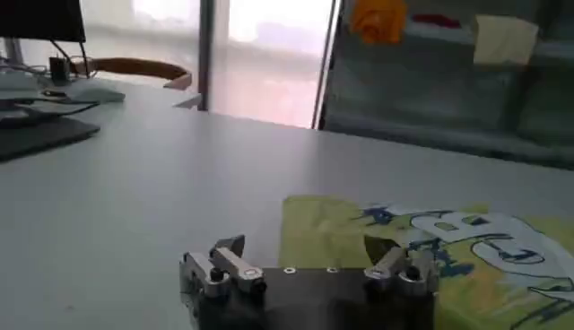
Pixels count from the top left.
Along the camera's viewing axis, the spot at (223, 229) is ten inches out.
From where the picture was taken, the spot at (215, 132) is about twenty-one inches away.
The range from the camera to the spot at (528, 48) is forty inches.
The picture puts the spot at (204, 114) at a depth of twenty-five inches.
The spot at (360, 165) has a depth from the camera of nineteen inches.
